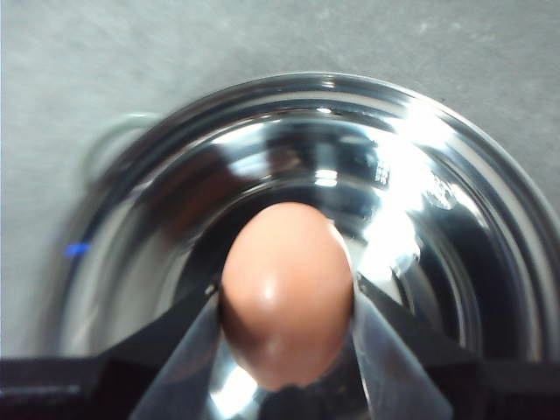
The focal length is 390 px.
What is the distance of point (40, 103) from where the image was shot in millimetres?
418

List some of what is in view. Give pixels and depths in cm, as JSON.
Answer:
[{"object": "egg", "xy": [285, 293], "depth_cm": 10.5}]

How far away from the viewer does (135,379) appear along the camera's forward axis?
0.224ft

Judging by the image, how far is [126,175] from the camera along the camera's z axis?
0.220 meters

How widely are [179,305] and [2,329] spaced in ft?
1.019

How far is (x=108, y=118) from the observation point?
399mm

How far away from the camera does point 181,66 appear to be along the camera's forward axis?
0.415 m

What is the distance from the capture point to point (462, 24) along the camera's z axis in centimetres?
38.6

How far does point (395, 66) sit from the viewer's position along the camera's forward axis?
37.8cm

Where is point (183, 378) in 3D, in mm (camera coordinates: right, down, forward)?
(-24, 39, 92)

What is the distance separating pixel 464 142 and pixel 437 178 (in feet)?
0.076

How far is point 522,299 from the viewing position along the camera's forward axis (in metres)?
0.173

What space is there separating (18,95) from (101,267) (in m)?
0.329

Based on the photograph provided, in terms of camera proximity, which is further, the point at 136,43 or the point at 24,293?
the point at 136,43

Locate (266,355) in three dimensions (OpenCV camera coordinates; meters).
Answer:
(-0.006, 0.040, 0.106)

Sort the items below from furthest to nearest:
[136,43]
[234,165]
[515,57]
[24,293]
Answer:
1. [136,43]
2. [515,57]
3. [24,293]
4. [234,165]

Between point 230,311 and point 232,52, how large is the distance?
1.179 ft
